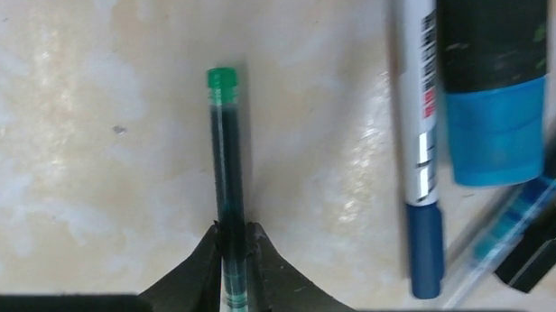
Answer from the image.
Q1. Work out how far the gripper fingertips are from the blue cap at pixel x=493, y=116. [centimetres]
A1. 9.2

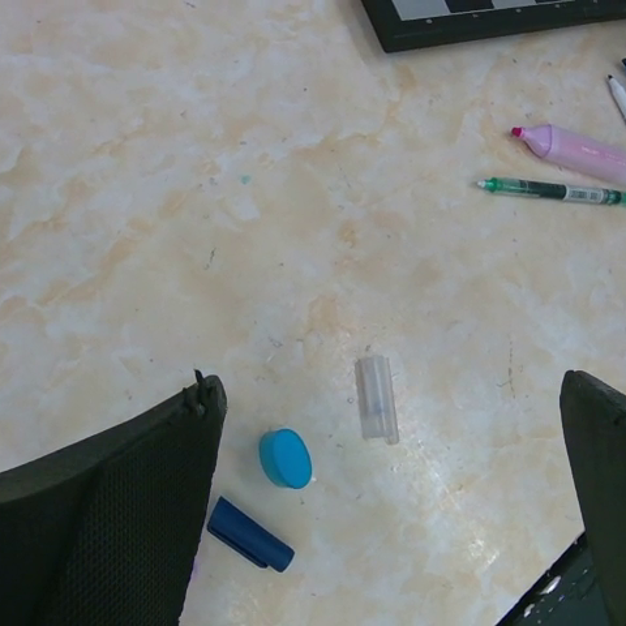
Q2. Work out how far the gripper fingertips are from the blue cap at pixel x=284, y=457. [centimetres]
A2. 10.5

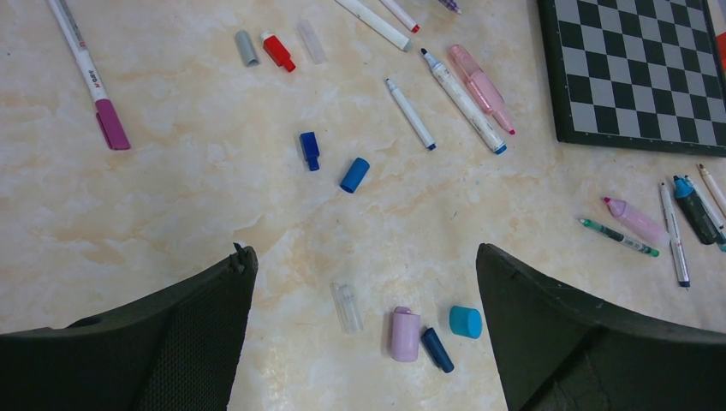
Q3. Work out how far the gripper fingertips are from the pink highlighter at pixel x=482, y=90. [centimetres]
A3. 31.3

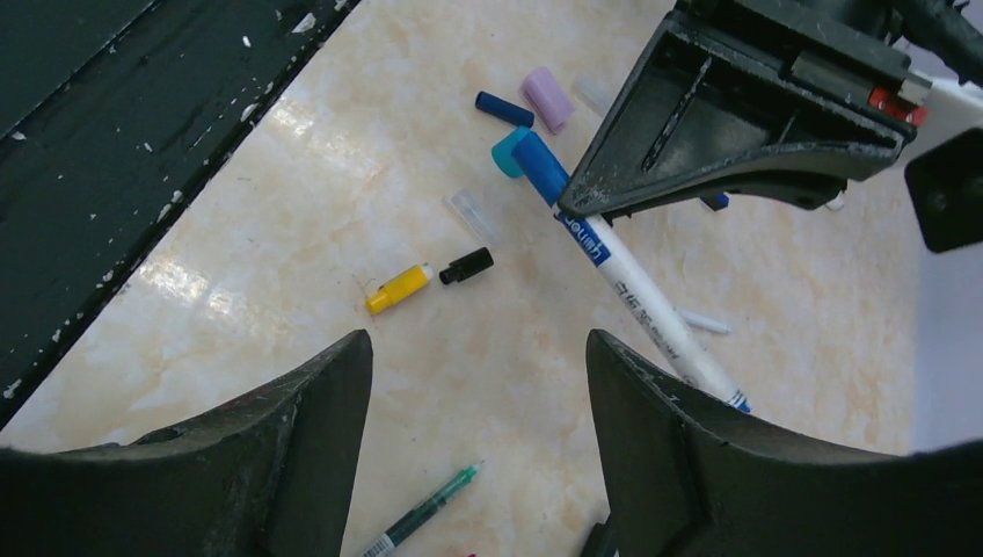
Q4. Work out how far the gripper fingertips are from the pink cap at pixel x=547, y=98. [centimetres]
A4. 25.0

